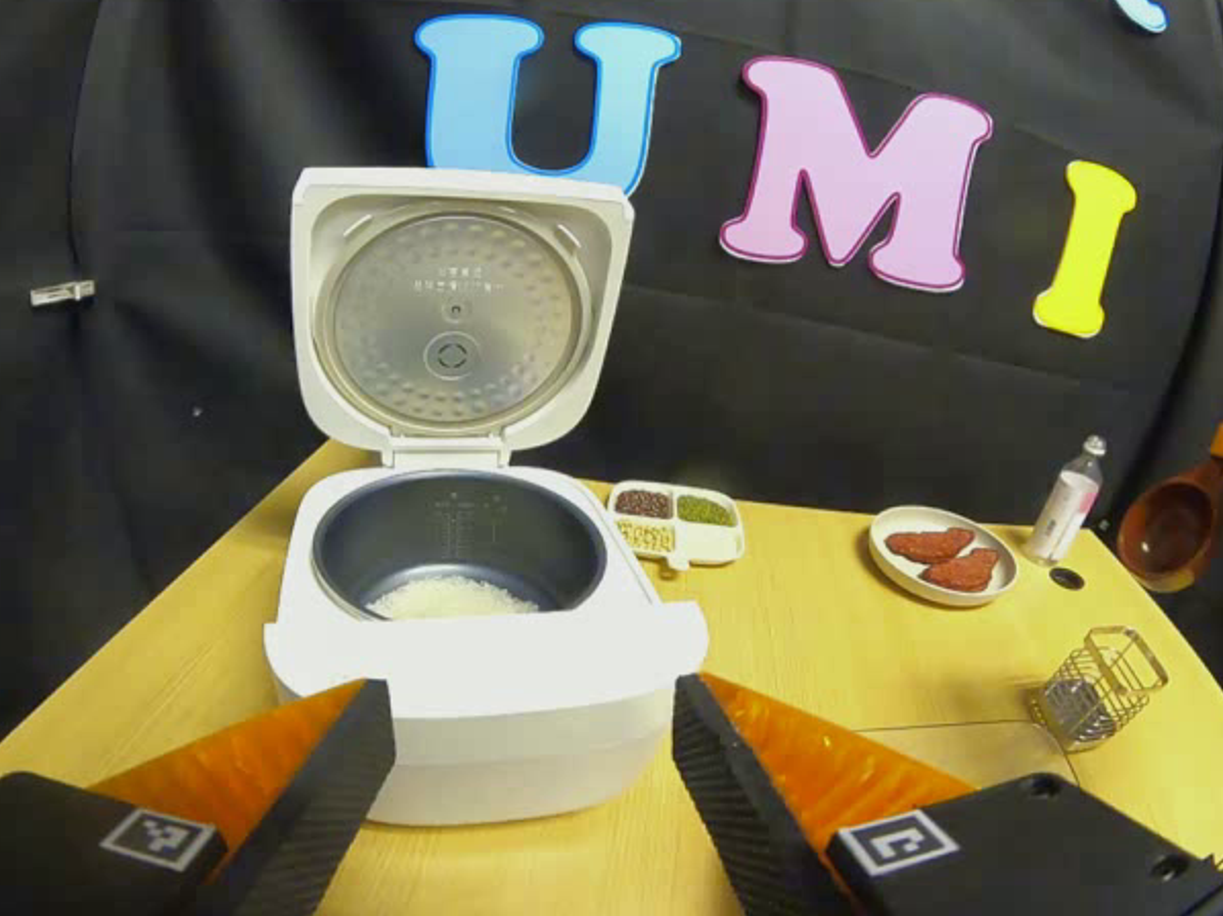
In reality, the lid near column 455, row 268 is 23 cm wide.
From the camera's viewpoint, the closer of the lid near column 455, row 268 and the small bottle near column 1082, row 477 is the lid.
